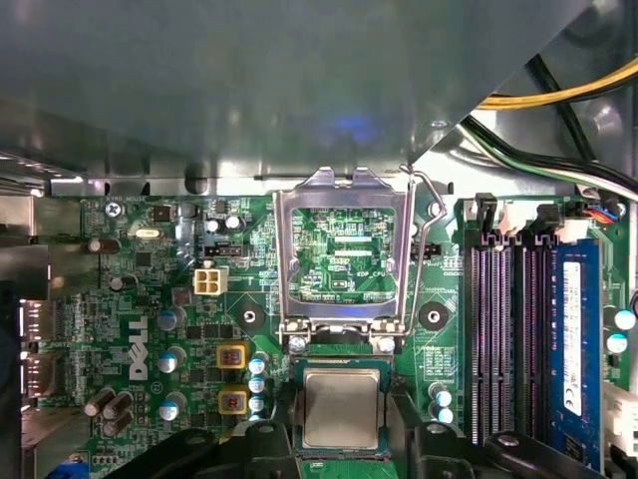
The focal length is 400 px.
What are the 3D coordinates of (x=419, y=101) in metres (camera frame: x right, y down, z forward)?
(0.020, -0.029, 0.079)

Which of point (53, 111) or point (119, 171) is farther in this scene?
point (119, 171)

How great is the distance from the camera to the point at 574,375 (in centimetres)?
13.9

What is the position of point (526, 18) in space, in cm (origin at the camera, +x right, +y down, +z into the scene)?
(2.7, -2.9, 4.9)

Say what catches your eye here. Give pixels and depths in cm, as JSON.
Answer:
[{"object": "socket", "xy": [344, 255], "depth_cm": 16.1}, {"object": "cpu", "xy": [341, 407], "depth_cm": 15.4}, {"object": "green board", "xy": [151, 300], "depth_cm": 16.2}]

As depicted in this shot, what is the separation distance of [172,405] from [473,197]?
149mm

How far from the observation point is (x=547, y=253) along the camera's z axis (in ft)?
0.494

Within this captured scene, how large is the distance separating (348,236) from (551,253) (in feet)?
0.257

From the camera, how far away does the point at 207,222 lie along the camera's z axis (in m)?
0.160

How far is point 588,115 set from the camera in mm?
170

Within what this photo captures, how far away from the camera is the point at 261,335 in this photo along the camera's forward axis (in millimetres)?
161

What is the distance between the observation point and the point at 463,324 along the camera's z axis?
0.527ft

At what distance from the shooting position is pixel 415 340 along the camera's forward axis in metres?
0.161

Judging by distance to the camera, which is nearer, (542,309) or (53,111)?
(53,111)

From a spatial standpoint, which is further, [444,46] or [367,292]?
[367,292]

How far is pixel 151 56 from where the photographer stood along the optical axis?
6.0cm

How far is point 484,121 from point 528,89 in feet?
0.080

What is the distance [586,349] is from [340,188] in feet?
0.329
